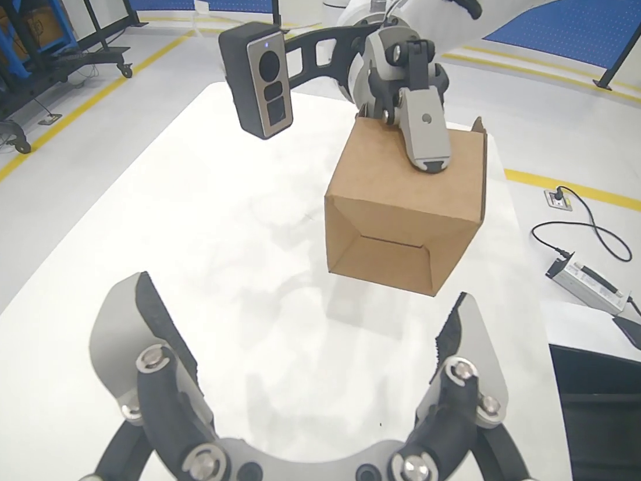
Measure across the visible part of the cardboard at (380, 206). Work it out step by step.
Physical size ≈ 8.2 cm
Edges: (324, 206), (484, 207)
Size in the image = sqrt((484 - 324)^2 + (207 - 206)^2) = 160 px
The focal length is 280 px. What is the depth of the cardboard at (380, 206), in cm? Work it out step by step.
Distance = focal length * physical size / size in the image = 280 * 8.2 / 160 = 14.3 cm
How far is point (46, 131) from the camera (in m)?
1.565
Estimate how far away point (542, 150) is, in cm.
155.7
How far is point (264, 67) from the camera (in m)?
0.177
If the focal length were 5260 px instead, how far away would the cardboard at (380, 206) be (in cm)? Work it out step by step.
Distance = focal length * physical size / size in the image = 5260 * 8.2 / 160 = 269.6 cm
